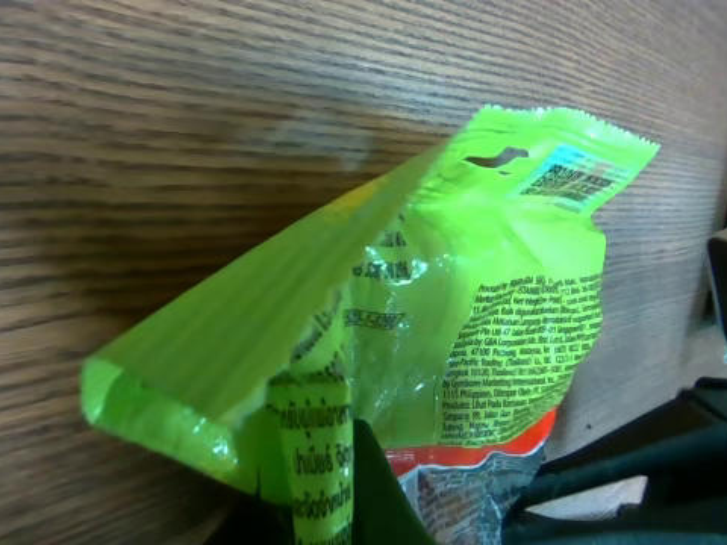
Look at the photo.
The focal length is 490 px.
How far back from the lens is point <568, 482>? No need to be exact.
Looks like 0.15 m.
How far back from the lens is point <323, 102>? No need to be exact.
Looks like 0.10 m.
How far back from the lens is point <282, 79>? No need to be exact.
Looks like 0.09 m.
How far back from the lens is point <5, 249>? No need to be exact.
Looks like 0.06 m.
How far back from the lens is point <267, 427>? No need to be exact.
Looks like 0.07 m.
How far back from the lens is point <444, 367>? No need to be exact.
Looks like 0.10 m.
